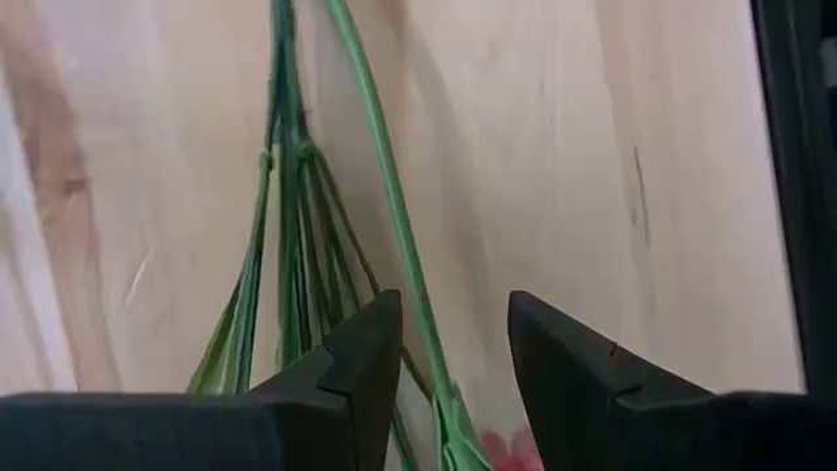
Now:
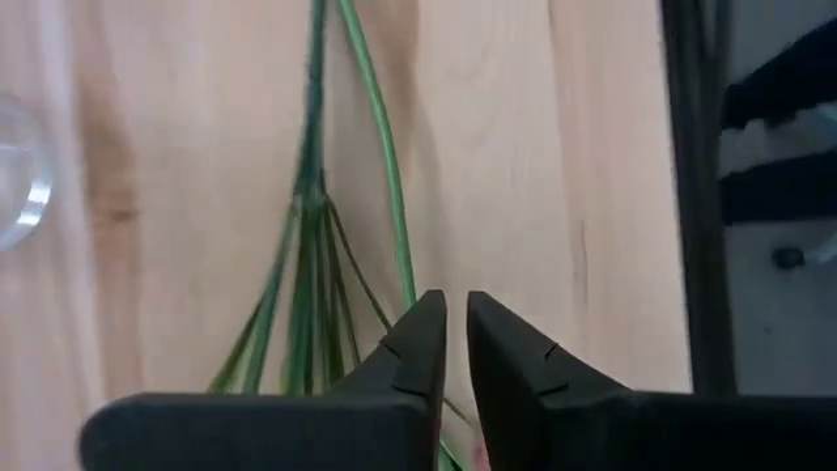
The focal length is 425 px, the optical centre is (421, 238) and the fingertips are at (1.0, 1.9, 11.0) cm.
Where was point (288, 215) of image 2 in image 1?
[263, 167]
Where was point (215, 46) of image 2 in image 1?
out of view
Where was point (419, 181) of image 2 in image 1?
[422, 116]
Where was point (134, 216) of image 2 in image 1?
[84, 185]
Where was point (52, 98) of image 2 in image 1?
out of view
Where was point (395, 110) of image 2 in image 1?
[380, 29]
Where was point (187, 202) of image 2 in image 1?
[143, 164]
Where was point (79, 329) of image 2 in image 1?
[39, 318]
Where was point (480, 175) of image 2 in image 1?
[501, 100]
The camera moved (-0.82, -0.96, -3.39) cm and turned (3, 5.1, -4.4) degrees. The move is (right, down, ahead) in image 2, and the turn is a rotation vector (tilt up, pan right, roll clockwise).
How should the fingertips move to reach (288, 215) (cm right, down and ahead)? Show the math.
Same point in image 1: (263, 167)
Lens distortion: small
With the camera's turn undone = (263, 167) rotated by (-3, -5.1, 4.4) degrees = (225, 174)
Disparity in x = 225 - 288 = -63 px
Pixels from centre = 225 - 421 = -196 px
Depth = (focal length * move right - pixels from centre * move ahead) / disparity = (425 * (-0.82) - (-196) * (-3.39)) / (-63) = (-348.5 - 664.44) / (-63) = -1012.94 / (-63) = 16.1 cm
Right of the camera = (x - centre x) * depth / focal length = (288 - 421) * 16.1 / 425 = -5.0 cm
Down from the camera = (y - centre y) * depth / focal length = (215 - 238) * 16.1 / 425 = -0.9 cm
From the fingertips = (right, down, depth) - fingertips = (-5.0, -0.9, 16.1) - (1.0, 1.9, 11.0) = (-6.0, -2.8, 5.1) cm
Between the fingers? no
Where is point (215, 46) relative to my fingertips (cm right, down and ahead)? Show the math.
Same point in image 1: out of view, so can't triangulate
Depth ~ 15.9 cm
Right of the camera = (x - centre x) * depth / focal length = (215 - 421) * 15.9 / 425 = -7.7 cm
Down from the camera = (y - centre y) * depth / focal length = (46 - 238) * 15.9 / 425 = -7.2 cm
From the fingertips = (right, down, depth) - fingertips = (-7.7, -7.2, 15.9) - (1.0, 1.9, 11.0) = (-8.7, -9.1, 4.9) cm
Between the fingers? no
